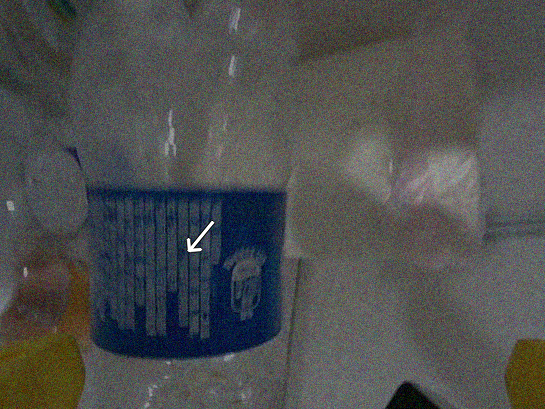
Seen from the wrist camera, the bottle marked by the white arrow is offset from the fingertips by 0.024 m to the left.
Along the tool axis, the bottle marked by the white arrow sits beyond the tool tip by 0.011 m.
